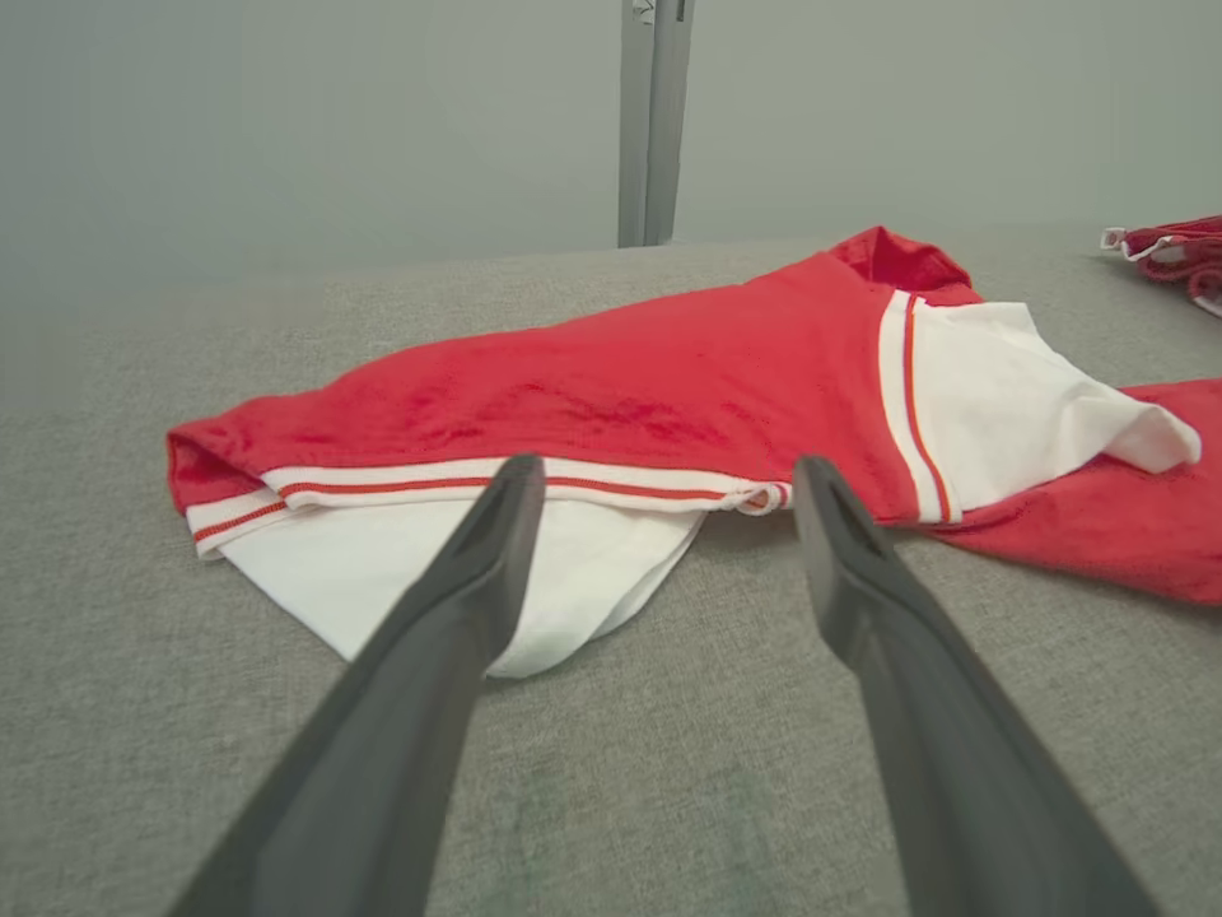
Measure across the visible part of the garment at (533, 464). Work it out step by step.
Real size ≈ 31.8 cm
Edge pixels: (173, 493), (1176, 415)
Size in the image = √((1176 − 173)² + (493 − 415)²) = 1006 px
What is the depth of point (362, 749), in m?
0.061
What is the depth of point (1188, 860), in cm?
14.5
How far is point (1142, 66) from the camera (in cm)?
70.4
